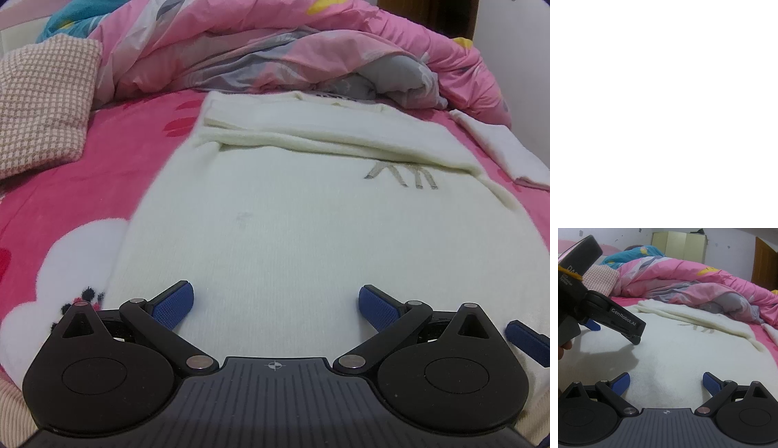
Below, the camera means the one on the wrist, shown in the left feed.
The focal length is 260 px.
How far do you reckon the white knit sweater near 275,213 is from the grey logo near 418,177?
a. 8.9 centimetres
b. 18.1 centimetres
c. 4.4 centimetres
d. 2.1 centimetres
b. 18.1 centimetres

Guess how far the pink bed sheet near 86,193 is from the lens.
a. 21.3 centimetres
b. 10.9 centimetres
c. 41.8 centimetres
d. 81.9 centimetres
a. 21.3 centimetres

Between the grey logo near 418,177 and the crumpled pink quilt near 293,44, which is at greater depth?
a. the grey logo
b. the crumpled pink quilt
b. the crumpled pink quilt

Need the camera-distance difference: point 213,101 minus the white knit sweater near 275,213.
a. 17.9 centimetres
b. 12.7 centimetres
b. 12.7 centimetres

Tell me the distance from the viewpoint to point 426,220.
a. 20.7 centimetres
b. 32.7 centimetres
a. 20.7 centimetres

